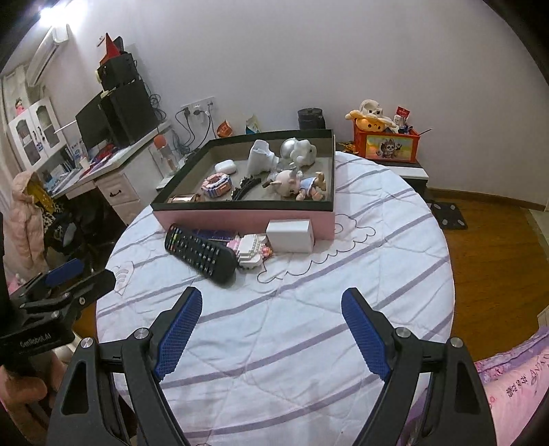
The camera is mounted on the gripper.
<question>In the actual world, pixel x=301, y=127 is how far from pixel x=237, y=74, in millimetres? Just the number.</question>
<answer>479</answer>
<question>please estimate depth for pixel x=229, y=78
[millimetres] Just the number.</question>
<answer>927</answer>
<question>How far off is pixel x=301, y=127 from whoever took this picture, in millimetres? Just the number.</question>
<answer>992</answer>
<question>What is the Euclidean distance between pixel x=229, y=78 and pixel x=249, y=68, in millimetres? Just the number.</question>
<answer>130</answer>
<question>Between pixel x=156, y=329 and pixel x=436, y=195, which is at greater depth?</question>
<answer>pixel x=436, y=195</answer>
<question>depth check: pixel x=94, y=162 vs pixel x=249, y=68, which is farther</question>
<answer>pixel x=94, y=162</answer>
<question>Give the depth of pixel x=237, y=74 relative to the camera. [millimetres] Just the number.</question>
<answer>906</answer>
